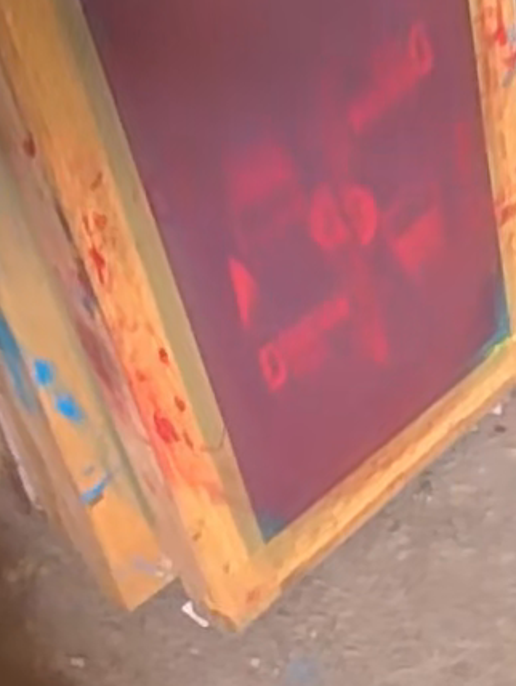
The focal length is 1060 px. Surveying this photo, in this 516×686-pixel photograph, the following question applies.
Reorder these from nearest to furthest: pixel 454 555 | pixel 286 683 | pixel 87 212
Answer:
pixel 87 212 → pixel 286 683 → pixel 454 555

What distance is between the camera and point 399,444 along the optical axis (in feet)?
2.534

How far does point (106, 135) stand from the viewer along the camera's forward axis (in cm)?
55.9

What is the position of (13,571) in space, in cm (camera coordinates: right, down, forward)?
(-17.4, 16.4, 75.6)

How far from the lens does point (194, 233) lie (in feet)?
2.081

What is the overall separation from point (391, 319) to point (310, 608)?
21.0cm

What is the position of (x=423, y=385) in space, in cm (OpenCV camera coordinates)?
(12.3, 3.2, 77.5)

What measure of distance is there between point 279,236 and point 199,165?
0.070 metres

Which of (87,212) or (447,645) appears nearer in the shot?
(87,212)

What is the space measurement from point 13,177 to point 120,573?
284 millimetres

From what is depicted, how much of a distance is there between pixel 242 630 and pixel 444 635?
13.8 cm

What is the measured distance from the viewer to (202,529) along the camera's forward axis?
0.665m

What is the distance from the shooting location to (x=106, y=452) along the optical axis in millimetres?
668

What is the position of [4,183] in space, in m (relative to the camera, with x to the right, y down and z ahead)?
(-0.129, -0.080, 0.560)

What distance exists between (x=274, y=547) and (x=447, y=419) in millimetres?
181

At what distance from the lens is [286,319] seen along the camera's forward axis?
676 mm

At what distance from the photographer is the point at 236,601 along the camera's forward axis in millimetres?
695

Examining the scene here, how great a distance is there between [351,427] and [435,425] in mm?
87

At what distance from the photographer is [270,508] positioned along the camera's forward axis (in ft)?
2.318

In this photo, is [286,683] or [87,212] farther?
[286,683]

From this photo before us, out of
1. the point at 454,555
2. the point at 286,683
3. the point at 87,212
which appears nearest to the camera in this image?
the point at 87,212

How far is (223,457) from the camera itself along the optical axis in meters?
0.667
